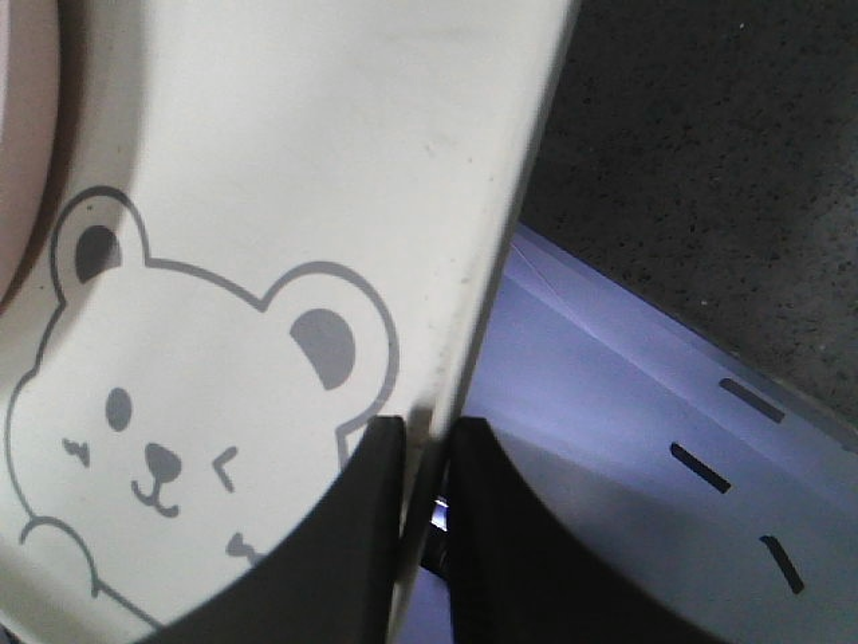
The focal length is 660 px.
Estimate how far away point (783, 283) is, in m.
0.234
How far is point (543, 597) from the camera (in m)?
0.066
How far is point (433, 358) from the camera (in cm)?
12.3
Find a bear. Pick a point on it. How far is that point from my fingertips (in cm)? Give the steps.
Where the fingertips would meet: pixel (427, 464), depth ≈ 12.0 cm
Bear: pixel (185, 408), depth ≈ 14.7 cm
Ahead = object depth - fingertip depth = 14.7 - 12.0 = 2.7 cm
Right of the fingertips ≈ -5.3 cm
Down from the fingertips ≈ -0.6 cm
Distance = sqrt(ahead^2 + right^2 + down^2) = sqrt(2.7^2 + (-5.3)^2 + (-0.6)^2) = 6.0 cm
